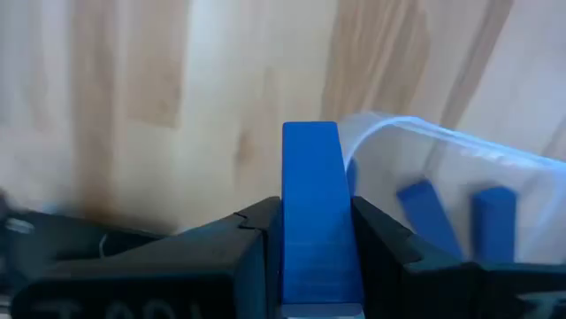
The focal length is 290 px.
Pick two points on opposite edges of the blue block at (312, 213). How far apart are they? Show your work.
True size ≈ 2.1 cm
Endpoints: (284, 213), (349, 213)
Size in pixels = 349 - 284 = 65 px
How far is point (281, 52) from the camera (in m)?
0.184
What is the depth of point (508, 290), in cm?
3.5
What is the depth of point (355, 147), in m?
0.200
